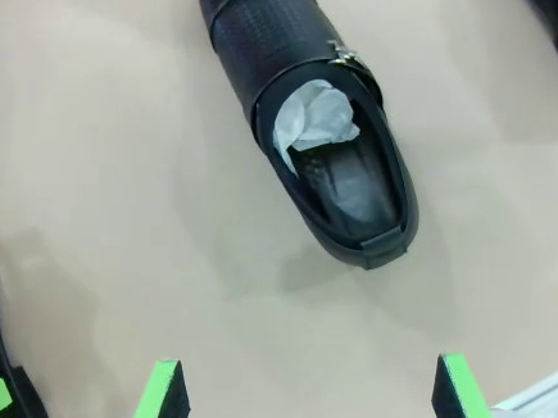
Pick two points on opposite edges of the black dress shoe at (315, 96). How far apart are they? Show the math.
Real size ≈ 7.9 cm
Edges: (252, 128), (369, 70)
Apparent size = √((369 − 252)² + (128 − 70)²) = 131 px
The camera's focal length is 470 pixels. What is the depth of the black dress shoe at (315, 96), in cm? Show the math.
Distance = focal length × real size / apparent size = 470 × 7.9 / 131 = 28.3 cm
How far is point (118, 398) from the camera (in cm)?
37.3
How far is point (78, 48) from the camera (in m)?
0.356
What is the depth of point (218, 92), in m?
0.350
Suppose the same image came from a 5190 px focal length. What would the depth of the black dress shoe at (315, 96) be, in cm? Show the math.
Distance = focal length × real size / apparent size = 5190 × 7.9 / 131 = 313.0 cm
